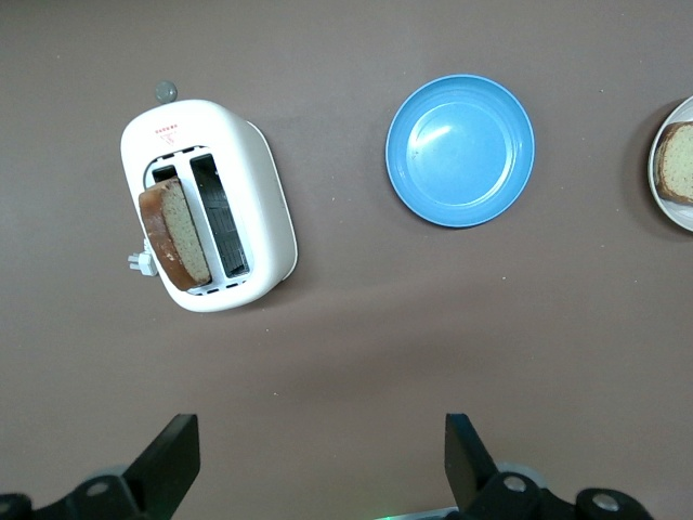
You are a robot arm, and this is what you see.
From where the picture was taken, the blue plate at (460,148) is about 57 cm away.
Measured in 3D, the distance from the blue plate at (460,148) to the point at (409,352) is 30 cm.
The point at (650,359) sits 62 cm from the camera.
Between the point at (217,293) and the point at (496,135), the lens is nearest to the point at (217,293).
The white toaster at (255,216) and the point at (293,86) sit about 23 cm from each other.
